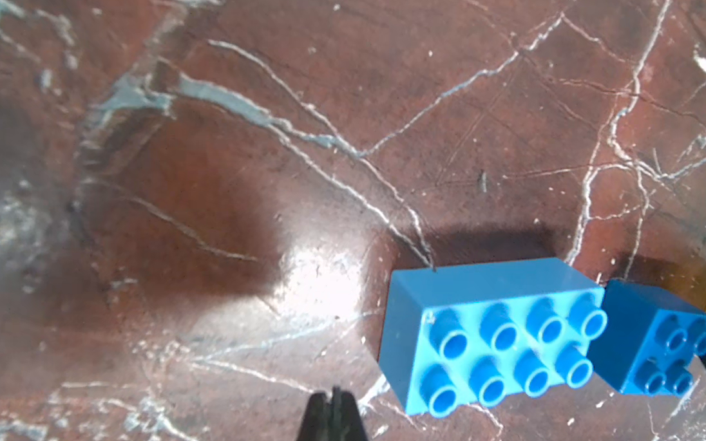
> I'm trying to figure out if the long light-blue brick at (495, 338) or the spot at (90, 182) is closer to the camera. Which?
the spot at (90, 182)
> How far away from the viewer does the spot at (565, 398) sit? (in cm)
18.8 cm
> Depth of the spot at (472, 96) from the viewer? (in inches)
4.7 in
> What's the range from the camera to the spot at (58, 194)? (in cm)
9.0 cm
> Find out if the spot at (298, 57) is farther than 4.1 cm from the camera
yes
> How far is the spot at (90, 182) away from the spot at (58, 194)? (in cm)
0.7 cm
